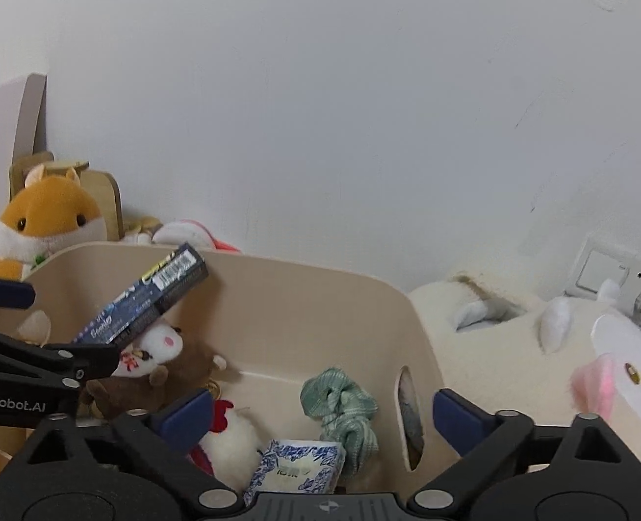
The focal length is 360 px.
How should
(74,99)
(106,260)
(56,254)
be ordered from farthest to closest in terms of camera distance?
(74,99) > (106,260) > (56,254)

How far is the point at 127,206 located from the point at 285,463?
0.423 meters

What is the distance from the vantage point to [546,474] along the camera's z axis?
52mm

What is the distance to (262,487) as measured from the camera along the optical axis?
0.182 meters

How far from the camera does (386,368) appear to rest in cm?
27.4

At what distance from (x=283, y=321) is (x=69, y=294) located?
19.4 cm

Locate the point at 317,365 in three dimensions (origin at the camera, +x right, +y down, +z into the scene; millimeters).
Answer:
(-3, 91, 312)

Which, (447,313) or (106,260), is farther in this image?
(447,313)

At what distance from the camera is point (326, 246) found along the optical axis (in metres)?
0.441

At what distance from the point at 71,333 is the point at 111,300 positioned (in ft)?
0.161

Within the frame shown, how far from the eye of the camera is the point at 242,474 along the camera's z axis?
19.1cm

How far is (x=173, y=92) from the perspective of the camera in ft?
1.291

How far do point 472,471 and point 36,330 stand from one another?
1.012ft

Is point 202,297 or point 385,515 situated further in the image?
point 202,297

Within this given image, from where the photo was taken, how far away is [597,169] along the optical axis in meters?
0.334

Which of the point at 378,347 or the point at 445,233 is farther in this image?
the point at 445,233

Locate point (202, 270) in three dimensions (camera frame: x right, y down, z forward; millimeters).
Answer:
(-88, 6, 266)

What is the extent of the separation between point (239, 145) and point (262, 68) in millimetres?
96

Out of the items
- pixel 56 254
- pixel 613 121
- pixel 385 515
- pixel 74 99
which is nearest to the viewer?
pixel 385 515

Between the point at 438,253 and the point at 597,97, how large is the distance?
0.925 ft

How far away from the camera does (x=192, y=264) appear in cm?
25.7

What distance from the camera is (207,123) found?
1.326ft

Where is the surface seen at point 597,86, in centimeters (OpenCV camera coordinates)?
(30.8, -21.2, 29.4)
